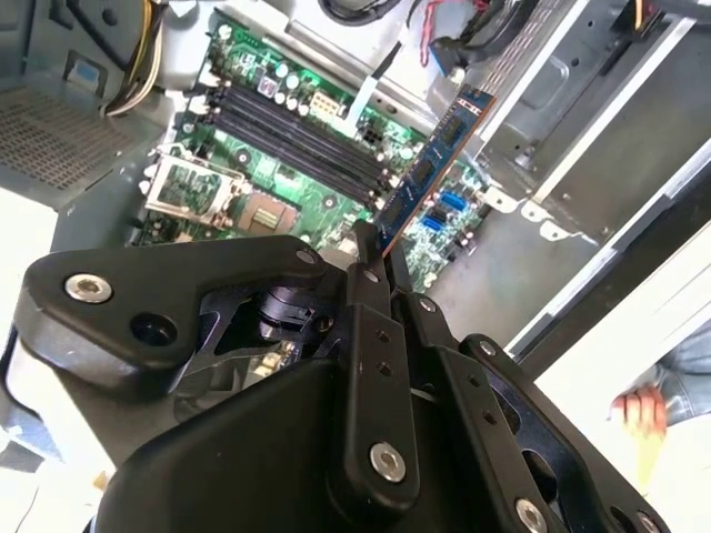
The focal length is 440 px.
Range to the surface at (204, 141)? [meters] Its depth is about 0.326 m.
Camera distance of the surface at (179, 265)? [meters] 0.085 m, roughly.
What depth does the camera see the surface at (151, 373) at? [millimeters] Roughly 65 mm from the viewpoint.
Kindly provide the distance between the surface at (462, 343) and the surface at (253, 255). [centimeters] Estimated: 5.9 cm.
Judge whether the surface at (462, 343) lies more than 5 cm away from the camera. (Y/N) Y.
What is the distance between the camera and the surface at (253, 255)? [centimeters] 10.2 cm, roughly.
